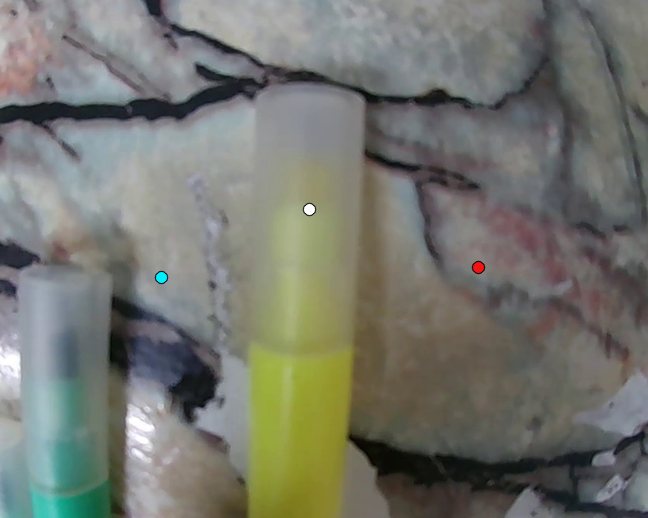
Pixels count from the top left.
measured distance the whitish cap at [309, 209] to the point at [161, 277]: 0.03 m
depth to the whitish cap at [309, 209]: 0.07 m
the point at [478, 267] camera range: 0.08 m
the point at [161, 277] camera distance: 0.08 m
